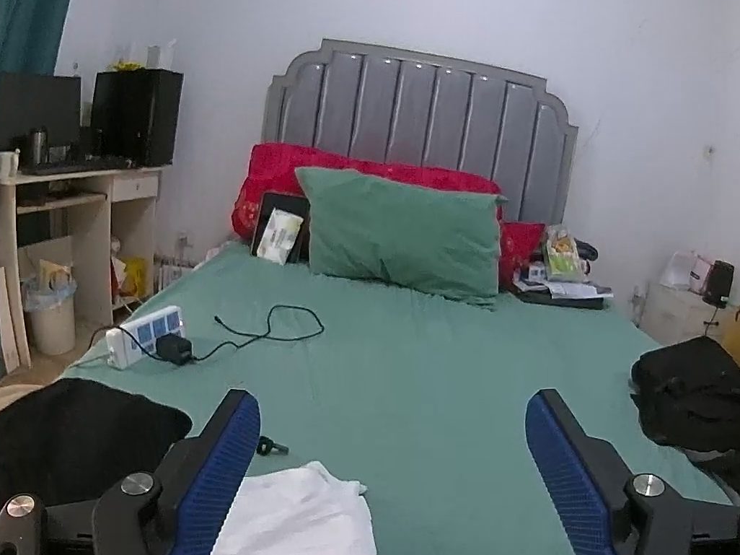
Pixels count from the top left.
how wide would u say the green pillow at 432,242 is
31.9 cm.
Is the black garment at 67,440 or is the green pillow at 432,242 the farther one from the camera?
The green pillow.
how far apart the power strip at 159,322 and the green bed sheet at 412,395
50.1 cm.
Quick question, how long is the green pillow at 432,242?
62.0 cm.
